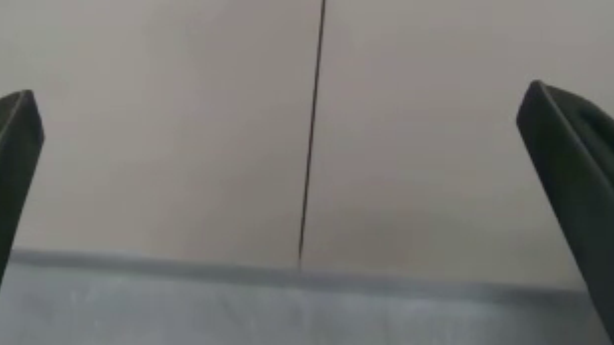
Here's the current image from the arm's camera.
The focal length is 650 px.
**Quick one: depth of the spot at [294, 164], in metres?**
0.641

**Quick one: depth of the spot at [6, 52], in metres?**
0.545

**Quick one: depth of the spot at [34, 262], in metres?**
0.835

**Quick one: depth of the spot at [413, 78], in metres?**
0.563

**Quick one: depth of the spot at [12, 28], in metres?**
0.526

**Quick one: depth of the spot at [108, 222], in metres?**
0.707

